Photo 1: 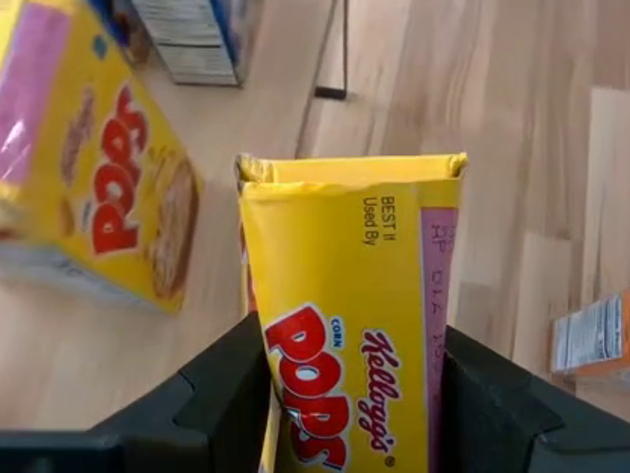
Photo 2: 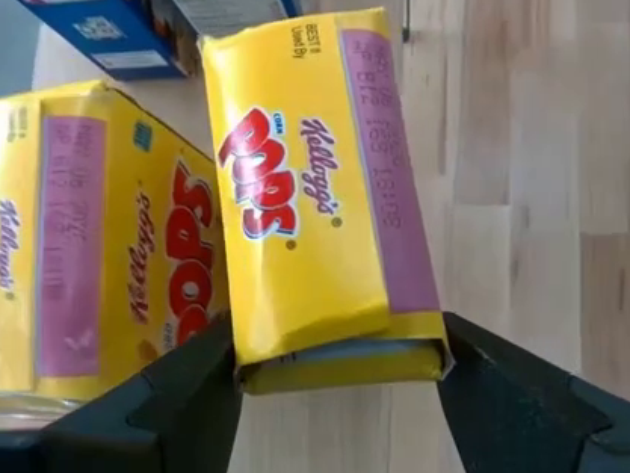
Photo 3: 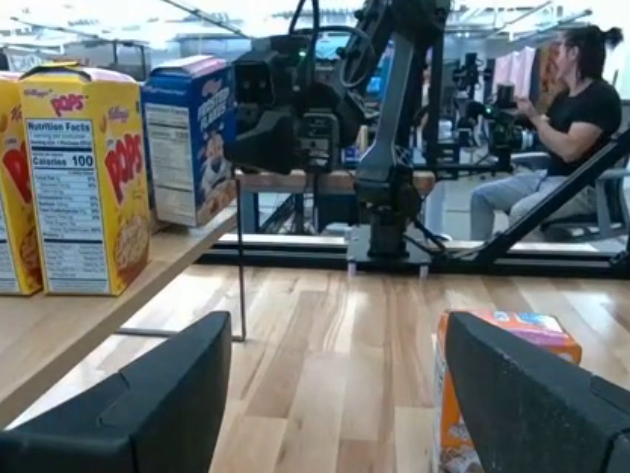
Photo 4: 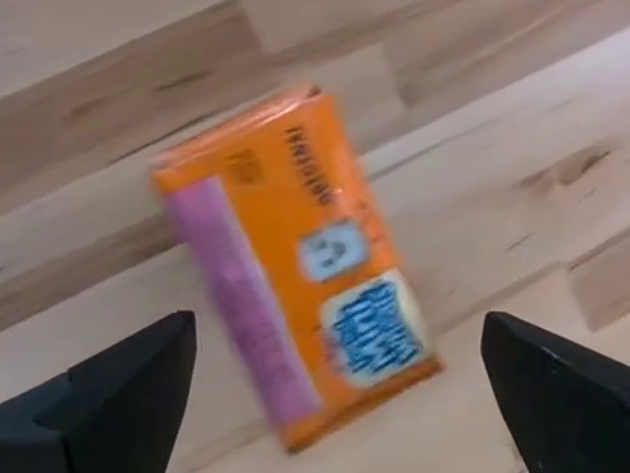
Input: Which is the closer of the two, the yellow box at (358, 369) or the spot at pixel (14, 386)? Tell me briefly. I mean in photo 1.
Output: The yellow box at (358, 369), by the look of it.
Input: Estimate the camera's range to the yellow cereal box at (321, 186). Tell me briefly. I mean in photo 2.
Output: Looks like 0.087 meters.
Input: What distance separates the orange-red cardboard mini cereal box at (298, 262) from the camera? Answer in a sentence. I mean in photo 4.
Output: The camera is 0.106 meters from the orange-red cardboard mini cereal box at (298, 262).
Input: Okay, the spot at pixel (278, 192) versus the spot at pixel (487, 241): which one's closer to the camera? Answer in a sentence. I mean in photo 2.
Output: I'd say the spot at pixel (278, 192).
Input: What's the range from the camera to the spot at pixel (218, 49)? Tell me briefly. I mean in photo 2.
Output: 0.097 meters from the camera.
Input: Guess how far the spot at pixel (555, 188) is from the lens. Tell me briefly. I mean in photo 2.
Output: Roughly 0.345 meters.
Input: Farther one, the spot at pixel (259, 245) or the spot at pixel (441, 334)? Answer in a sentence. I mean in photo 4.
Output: The more distant is the spot at pixel (441, 334).
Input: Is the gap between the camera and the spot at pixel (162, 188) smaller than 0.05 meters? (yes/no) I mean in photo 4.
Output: no
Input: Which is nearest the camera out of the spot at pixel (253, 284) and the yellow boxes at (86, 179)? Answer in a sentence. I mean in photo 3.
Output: The yellow boxes at (86, 179) are closer.
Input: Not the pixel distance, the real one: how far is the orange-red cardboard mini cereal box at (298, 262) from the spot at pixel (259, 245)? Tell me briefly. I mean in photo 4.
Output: approx 0.009 meters
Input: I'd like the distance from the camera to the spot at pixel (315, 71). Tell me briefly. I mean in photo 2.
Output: Roughly 0.094 meters.
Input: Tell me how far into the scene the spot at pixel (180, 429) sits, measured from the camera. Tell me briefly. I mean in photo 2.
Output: 0.063 meters from the camera.
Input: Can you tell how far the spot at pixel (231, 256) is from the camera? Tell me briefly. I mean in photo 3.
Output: Estimated at 0.800 meters.
